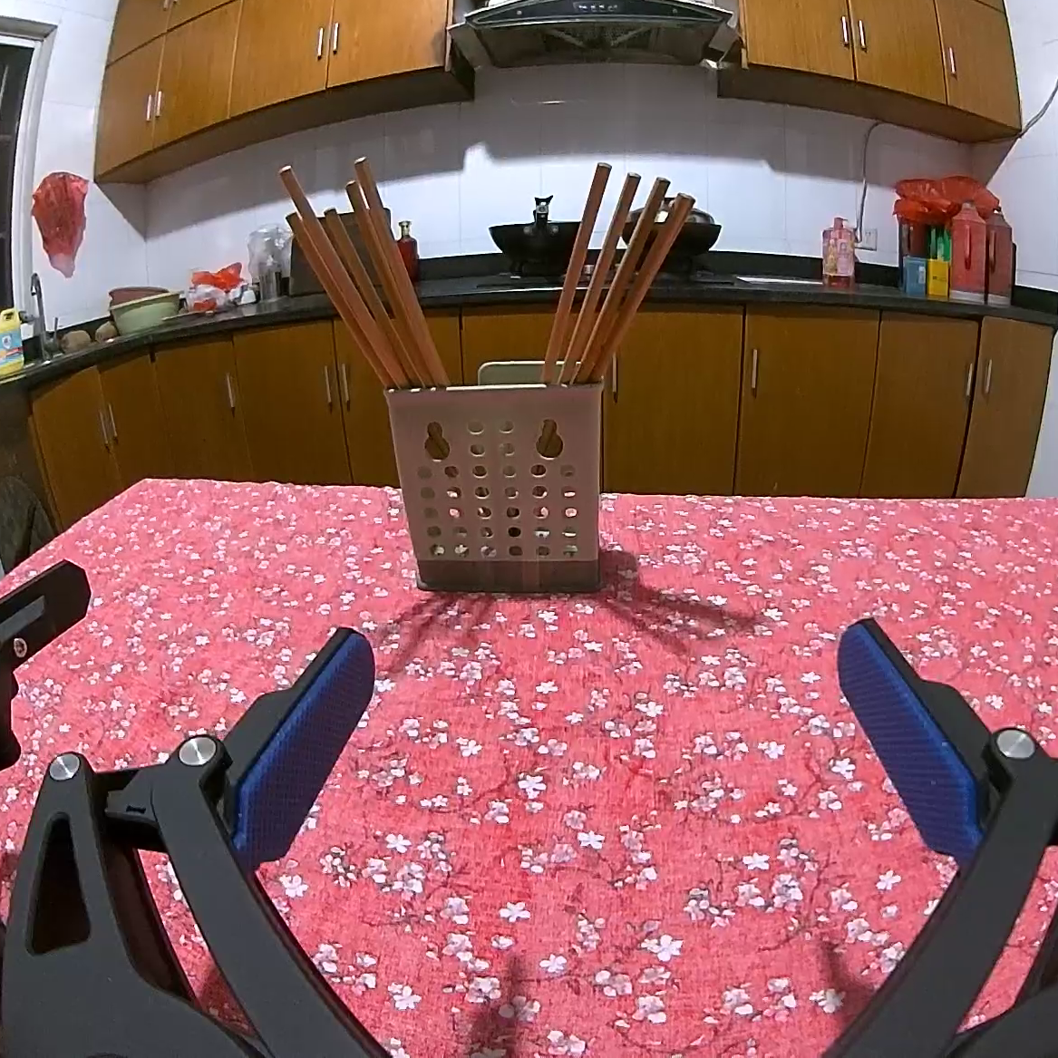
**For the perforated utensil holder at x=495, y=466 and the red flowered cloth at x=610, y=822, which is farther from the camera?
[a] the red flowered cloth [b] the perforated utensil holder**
[b] the perforated utensil holder

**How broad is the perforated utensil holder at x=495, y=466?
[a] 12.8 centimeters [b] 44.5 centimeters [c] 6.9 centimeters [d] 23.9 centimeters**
[a] 12.8 centimeters

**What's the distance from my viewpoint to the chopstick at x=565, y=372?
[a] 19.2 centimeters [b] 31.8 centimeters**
[b] 31.8 centimeters

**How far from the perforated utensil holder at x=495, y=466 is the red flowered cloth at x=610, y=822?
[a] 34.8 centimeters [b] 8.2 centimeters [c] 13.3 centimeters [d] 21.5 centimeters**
[d] 21.5 centimeters

